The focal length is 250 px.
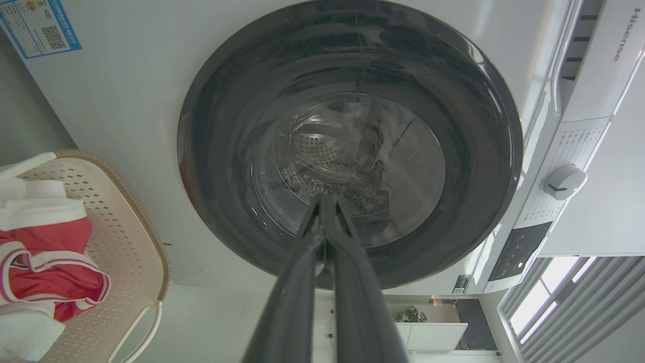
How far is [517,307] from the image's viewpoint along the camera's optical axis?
8.291 ft

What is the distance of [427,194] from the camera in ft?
1.254

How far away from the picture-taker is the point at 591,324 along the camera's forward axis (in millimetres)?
1696

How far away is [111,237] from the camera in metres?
0.401

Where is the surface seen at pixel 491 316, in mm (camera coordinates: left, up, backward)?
(-1962, -1433, -2787)

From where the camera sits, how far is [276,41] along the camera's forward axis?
0.262 m

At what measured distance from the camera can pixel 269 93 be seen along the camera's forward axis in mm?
306

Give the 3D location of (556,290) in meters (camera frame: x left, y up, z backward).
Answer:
(-2.012, -0.831, -2.022)

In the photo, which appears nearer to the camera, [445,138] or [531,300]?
[445,138]

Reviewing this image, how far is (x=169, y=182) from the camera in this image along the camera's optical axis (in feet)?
1.333

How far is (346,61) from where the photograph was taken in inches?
10.80

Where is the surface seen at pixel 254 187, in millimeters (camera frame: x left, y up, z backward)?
(111, 9, -399)

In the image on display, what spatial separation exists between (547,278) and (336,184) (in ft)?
8.831

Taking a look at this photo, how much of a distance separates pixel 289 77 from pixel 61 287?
423 millimetres

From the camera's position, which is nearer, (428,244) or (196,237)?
(428,244)

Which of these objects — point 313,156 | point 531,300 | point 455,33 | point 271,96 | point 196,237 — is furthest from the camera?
point 531,300

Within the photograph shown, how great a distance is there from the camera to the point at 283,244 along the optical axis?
18.57 inches

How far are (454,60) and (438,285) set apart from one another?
42.4 cm

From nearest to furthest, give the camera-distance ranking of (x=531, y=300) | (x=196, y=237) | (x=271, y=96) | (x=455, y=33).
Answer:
(x=455, y=33)
(x=271, y=96)
(x=196, y=237)
(x=531, y=300)

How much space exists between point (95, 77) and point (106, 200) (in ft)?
0.579

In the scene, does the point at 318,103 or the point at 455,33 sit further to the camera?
the point at 318,103

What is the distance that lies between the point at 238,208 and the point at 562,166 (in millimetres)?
502

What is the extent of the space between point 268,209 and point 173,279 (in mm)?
362
